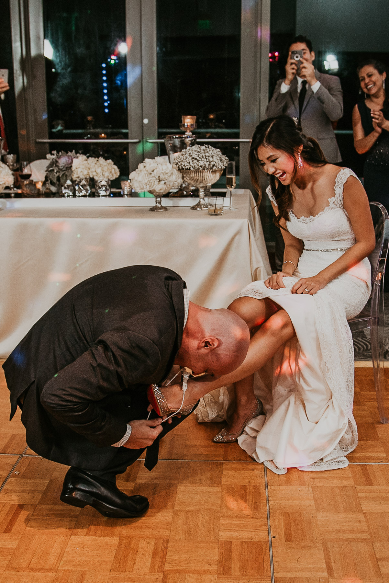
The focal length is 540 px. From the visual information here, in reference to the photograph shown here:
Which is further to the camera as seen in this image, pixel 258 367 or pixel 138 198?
pixel 138 198

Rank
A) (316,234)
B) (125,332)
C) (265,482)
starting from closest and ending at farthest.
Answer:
(125,332)
(265,482)
(316,234)

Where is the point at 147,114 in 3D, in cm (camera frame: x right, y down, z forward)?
(-42, -157, 477)

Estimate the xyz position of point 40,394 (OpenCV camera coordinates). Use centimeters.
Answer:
(-39, 26, 135)

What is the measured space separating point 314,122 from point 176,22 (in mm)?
1683

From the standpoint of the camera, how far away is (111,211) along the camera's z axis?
8.46 feet

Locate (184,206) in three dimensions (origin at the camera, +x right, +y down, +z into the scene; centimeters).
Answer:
(-5, -44, 278)

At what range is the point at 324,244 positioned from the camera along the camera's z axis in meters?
2.05

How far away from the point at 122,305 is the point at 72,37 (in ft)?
13.9

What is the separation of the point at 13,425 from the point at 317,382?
1124 mm

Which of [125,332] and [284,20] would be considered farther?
[284,20]

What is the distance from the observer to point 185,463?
1.76 metres

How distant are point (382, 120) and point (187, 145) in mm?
1330

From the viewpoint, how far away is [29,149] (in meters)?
4.89

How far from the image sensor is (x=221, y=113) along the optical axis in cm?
475

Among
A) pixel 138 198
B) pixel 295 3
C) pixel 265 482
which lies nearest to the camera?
pixel 265 482

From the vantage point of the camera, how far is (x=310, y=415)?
175 centimetres

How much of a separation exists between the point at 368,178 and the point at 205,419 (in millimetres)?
2273

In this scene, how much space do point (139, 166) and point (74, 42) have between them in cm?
282

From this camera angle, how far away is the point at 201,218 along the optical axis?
94.7 inches

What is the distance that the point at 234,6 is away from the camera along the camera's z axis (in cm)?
452

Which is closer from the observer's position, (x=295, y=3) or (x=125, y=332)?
(x=125, y=332)

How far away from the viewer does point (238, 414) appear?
1870 millimetres
